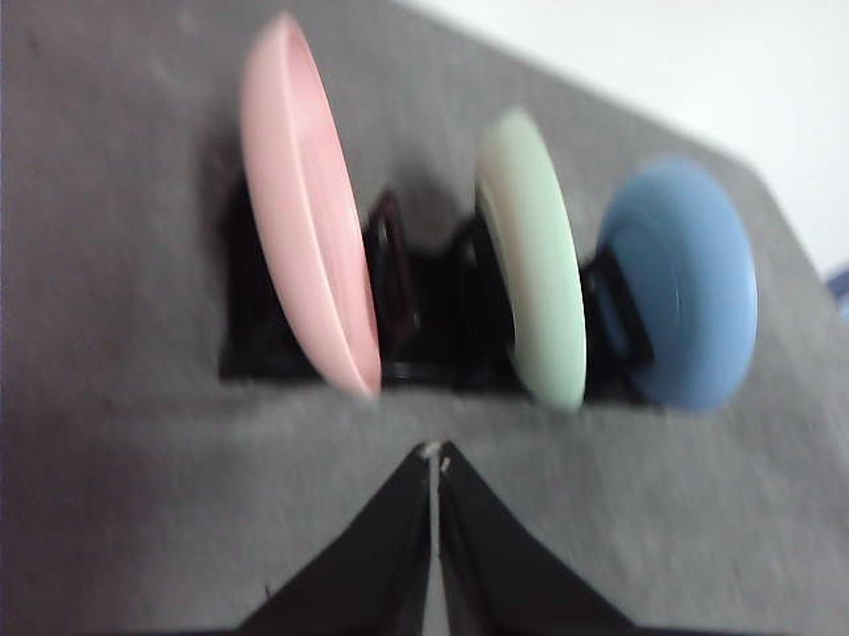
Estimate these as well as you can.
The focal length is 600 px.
From the end effector fingertips to the pink plate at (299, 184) it is 6 inches.
